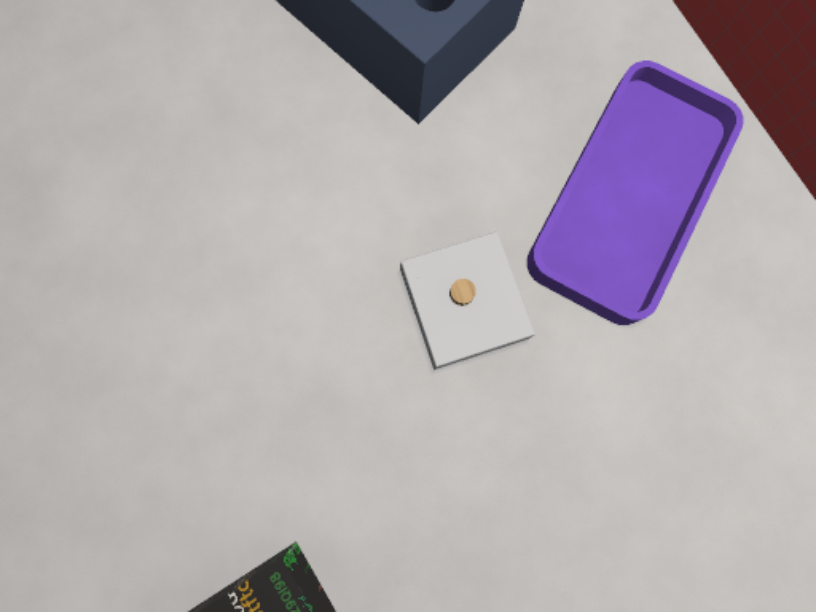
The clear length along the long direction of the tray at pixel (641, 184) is 6.2 inches.
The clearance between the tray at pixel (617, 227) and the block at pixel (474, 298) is 0.6 inches.
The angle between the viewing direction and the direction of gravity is 11 deg.
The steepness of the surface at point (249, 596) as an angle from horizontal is 0 deg.
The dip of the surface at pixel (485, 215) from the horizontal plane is 0 deg.
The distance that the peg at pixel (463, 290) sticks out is 0.3 inches.
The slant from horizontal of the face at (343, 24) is 90 deg.
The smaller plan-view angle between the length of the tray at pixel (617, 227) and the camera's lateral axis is 61 deg.
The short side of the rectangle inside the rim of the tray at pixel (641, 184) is 2.9 inches.
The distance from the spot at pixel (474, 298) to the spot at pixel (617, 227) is 4.4 inches.
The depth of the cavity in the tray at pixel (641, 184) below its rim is 0.6 inches.
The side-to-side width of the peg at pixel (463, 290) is 0.6 inches.
